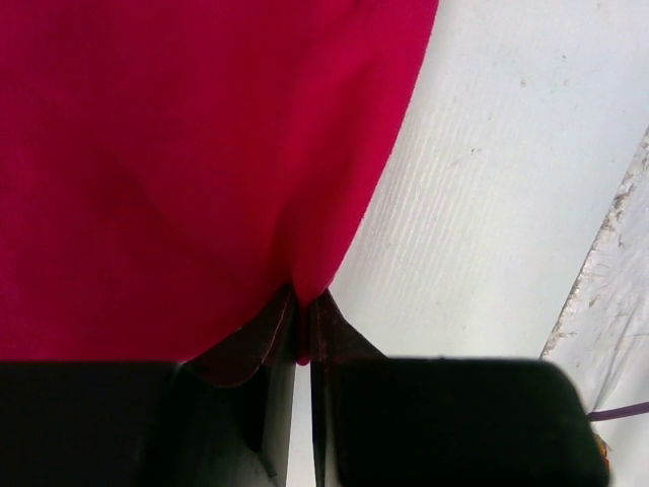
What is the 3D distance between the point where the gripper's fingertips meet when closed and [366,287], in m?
0.032

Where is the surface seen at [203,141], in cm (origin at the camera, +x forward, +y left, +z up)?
(12.5, 3.7, 3.4)

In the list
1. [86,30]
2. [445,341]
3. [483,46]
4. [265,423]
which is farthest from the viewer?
[445,341]

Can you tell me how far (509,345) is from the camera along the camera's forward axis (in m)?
0.234

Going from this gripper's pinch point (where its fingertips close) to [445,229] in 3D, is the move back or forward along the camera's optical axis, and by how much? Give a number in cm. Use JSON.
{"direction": "forward", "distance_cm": 2.8}

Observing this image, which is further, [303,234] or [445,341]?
[445,341]

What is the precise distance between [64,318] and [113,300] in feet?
0.055

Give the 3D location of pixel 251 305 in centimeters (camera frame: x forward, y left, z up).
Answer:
(14.7, 2.5, -2.1)

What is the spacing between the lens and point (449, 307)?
0.197 meters

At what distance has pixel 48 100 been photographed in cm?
11.2

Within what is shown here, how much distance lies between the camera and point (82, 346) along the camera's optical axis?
0.139 meters

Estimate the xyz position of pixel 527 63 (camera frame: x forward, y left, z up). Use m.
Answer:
(0.163, -0.087, 0.078)

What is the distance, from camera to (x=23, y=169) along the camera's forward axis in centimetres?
11.8

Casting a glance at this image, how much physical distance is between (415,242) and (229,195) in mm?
83

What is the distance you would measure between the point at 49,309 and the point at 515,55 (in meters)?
0.200

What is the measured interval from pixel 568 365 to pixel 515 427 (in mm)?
297

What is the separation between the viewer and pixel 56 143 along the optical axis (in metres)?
0.117

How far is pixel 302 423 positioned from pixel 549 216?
0.163m

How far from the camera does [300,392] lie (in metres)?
0.173

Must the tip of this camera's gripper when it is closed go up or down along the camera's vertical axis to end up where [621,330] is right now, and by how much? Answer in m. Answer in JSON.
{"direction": "down", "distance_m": 0.043}

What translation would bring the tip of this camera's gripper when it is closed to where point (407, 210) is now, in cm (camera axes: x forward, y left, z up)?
(1.4, -4.1, 3.3)

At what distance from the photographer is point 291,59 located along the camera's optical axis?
4.81 inches

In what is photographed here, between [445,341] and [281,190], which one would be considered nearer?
[281,190]

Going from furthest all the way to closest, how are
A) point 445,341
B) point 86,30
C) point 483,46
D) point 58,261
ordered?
point 445,341, point 483,46, point 58,261, point 86,30

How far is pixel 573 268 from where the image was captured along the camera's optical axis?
0.234 metres

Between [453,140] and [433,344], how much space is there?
10.2 centimetres

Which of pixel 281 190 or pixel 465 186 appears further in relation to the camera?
pixel 465 186
